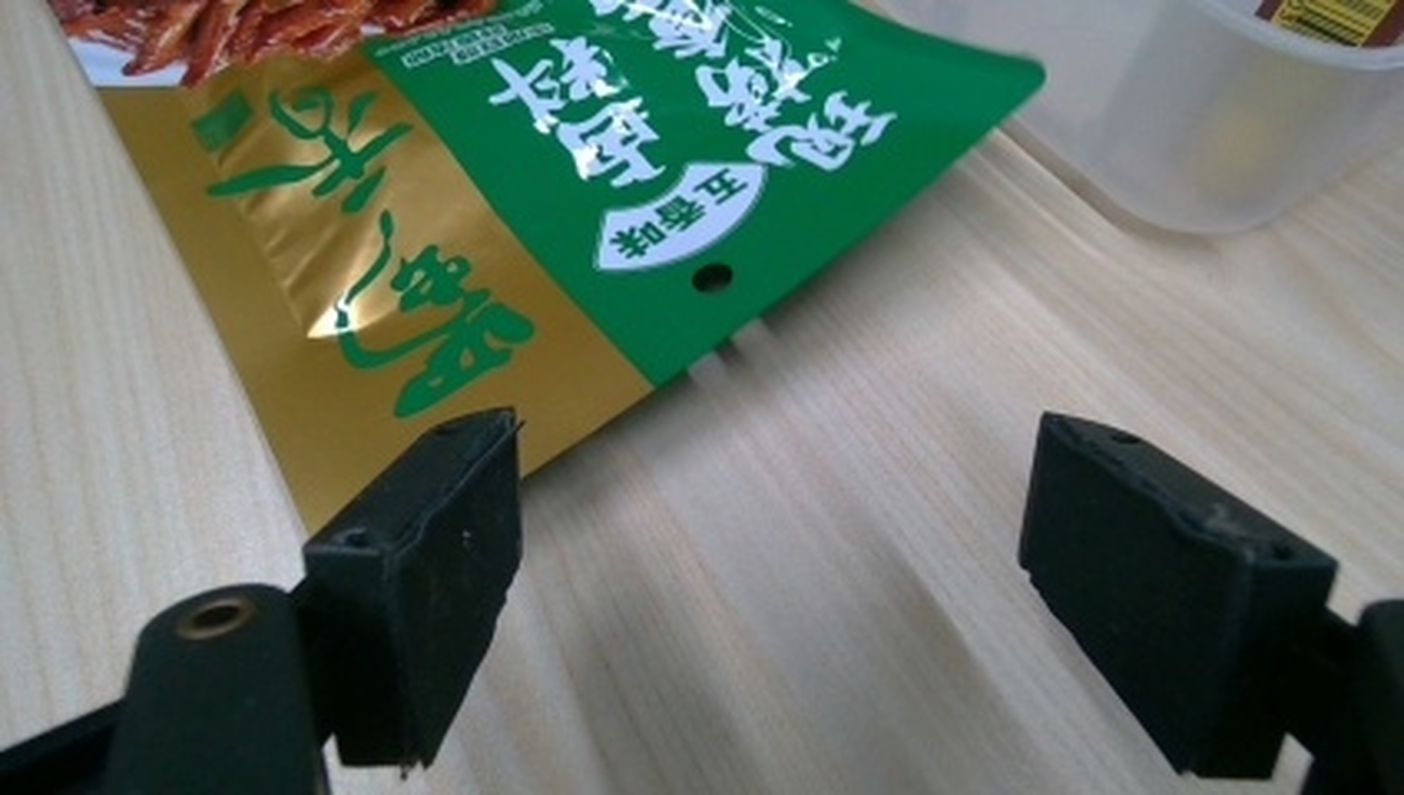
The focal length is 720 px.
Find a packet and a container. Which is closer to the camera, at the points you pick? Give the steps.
Packet: pixel (495, 207), depth ≈ 16.1 cm
Container: pixel (1200, 114), depth ≈ 13.2 cm
Depths: 13.2 < 16.1
Closer: container
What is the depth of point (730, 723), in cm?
11.0
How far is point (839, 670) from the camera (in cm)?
11.4
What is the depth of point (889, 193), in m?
0.156
